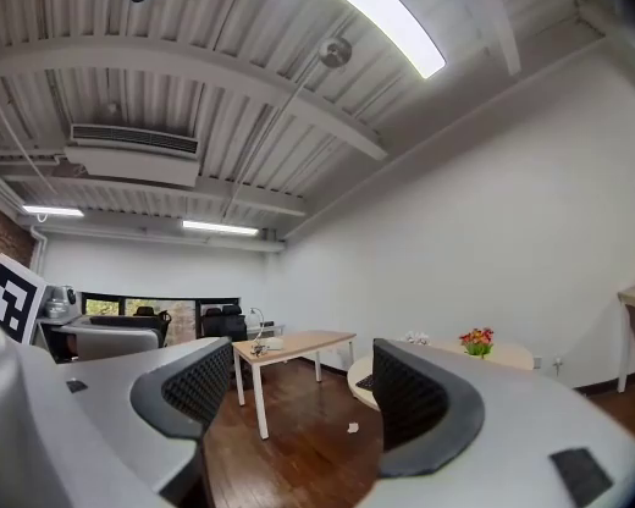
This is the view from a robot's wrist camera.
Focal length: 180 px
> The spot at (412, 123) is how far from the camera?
Approx. 1.75 meters
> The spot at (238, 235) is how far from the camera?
Approx. 3.90 meters
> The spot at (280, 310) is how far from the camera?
Approx. 4.11 meters
